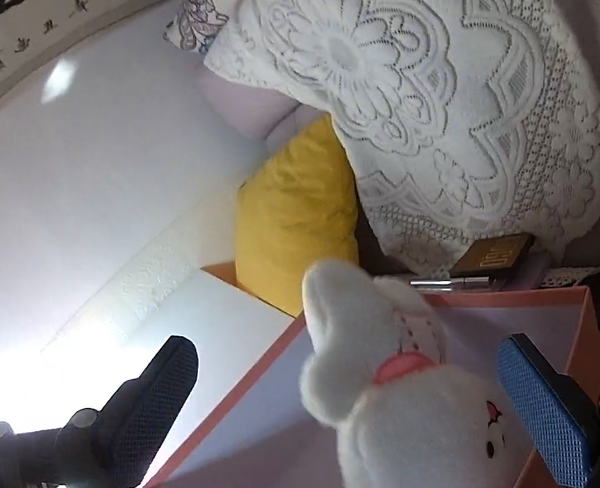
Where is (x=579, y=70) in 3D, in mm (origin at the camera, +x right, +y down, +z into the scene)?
(270, -173, 249)

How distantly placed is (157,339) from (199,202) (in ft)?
1.13

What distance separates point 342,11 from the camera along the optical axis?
0.36 meters

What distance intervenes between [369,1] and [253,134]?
20.60 inches

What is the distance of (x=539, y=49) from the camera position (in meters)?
0.26

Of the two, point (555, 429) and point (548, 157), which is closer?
point (555, 429)

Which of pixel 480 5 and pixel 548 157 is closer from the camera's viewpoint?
pixel 480 5

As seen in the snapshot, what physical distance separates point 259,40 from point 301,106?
0.20 meters

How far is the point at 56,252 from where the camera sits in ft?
2.30

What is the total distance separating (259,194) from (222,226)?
9.95 inches

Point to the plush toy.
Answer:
[414,436]

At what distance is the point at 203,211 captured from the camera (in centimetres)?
87.7

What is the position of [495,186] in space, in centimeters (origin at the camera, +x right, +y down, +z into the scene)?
(22.5, -6.7, 37.4)

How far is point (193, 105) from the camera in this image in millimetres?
867

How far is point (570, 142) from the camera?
29.3 centimetres

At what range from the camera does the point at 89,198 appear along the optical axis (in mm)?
742

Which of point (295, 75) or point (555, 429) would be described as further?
point (295, 75)

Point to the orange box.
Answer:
(586, 354)

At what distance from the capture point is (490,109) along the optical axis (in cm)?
32.5
